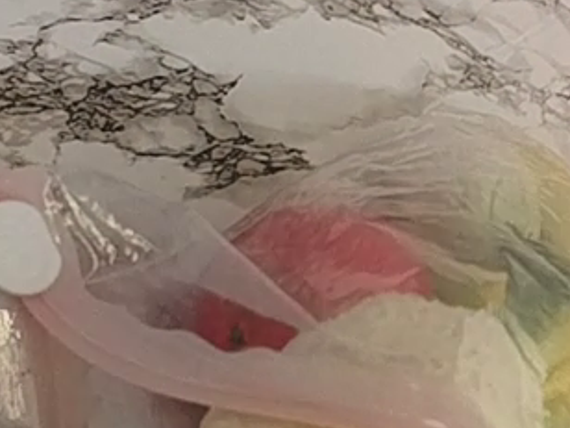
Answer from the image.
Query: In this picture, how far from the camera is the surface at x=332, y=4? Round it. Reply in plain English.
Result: The surface at x=332, y=4 has a depth from the camera of 14in.
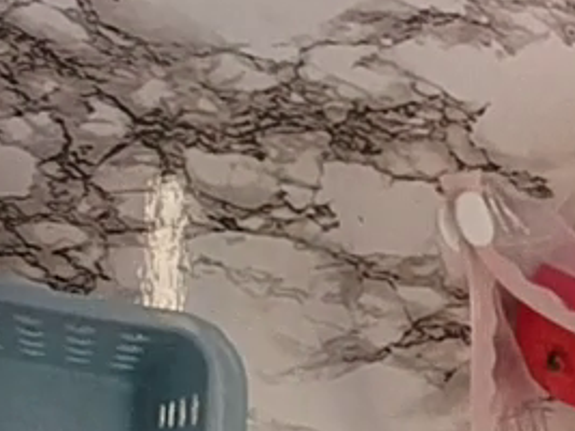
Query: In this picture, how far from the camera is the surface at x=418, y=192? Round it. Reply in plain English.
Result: The surface at x=418, y=192 has a depth from the camera of 13in.
